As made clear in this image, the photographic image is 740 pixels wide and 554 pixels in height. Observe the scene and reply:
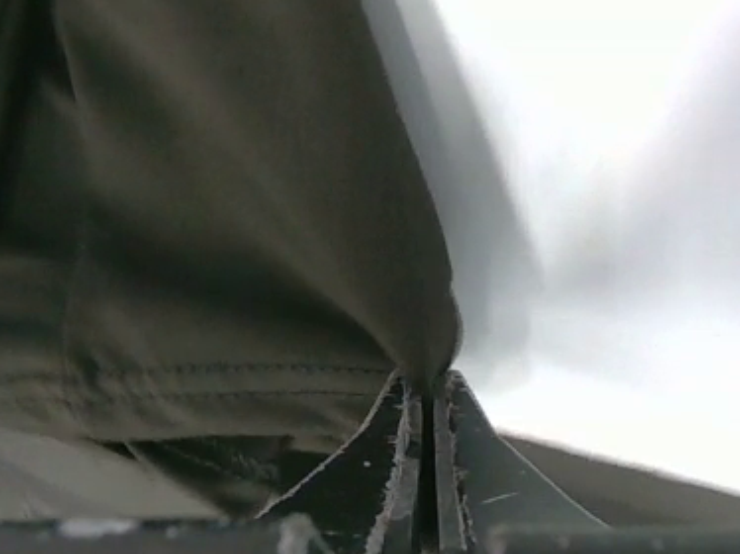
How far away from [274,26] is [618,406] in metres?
0.099

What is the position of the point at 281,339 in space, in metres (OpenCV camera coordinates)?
(-0.018, 0.013, 0.166)

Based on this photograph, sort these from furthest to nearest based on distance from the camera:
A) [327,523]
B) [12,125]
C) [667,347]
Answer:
[12,125] > [667,347] > [327,523]

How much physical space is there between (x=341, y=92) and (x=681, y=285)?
0.072 m

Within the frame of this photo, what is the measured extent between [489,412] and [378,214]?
0.167ft

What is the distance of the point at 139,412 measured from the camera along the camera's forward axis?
0.187m

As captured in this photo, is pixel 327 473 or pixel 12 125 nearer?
pixel 327 473

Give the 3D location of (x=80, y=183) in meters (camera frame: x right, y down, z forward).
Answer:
(-0.071, -0.023, 0.198)

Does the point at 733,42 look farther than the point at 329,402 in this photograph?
No

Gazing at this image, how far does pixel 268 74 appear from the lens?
154 mm

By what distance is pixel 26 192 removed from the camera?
0.689 feet

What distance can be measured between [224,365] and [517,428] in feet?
0.213

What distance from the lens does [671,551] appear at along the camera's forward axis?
0.032 metres

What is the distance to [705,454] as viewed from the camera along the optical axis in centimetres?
13.7

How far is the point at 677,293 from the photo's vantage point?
0.423ft

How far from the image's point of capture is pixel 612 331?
0.458ft

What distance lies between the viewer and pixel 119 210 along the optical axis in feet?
0.621

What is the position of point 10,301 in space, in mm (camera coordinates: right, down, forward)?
(-94, 6, 213)

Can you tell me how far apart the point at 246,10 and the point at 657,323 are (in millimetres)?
98

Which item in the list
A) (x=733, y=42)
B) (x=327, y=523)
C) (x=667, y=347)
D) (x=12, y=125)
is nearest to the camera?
(x=327, y=523)

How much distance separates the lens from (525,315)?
0.151 m

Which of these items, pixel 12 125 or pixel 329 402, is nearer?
pixel 329 402

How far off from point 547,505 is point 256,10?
11.2cm
